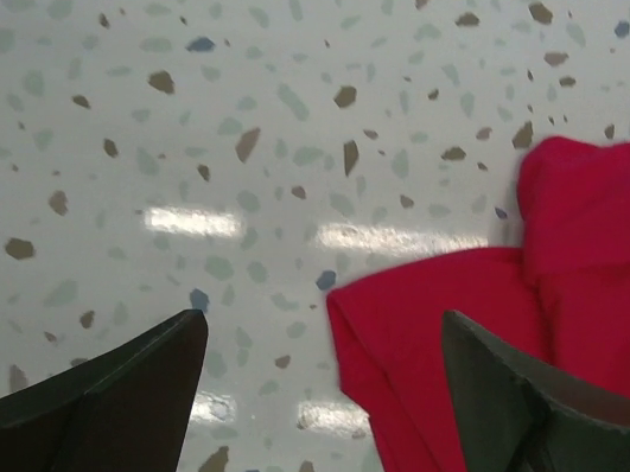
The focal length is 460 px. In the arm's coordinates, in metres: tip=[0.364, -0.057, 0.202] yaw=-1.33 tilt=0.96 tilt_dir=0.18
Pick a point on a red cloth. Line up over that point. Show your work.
Red cloth: at (606, 297)
Going straight down, the gripper lands at: (308, 307)
Offset right in the picture ≈ 0.204 m
Offset up in the picture ≈ 0.006 m
Picture right, in the arm's axes = (cos(yaw), sin(yaw)) = (cos(-1.33), sin(-1.33)) = (0.238, -0.971)
Picture up, in the arm's axes = (-sin(yaw), cos(yaw)) = (0.971, 0.238)
Move = offset right × picture right + offset up × picture up = 0.204 × (0.238, -0.971) + 0.006 × (0.971, 0.238) = (0.054, -0.197) m
Target = tip + move = (0.364, -0.057) + (0.054, -0.197) = (0.418, -0.254) m
Length of the move = √(0.054² + (-0.197)²) = 0.204 m
Lined up before moving (within 0.02 m)? 0.204 ≥ 0.02, so no
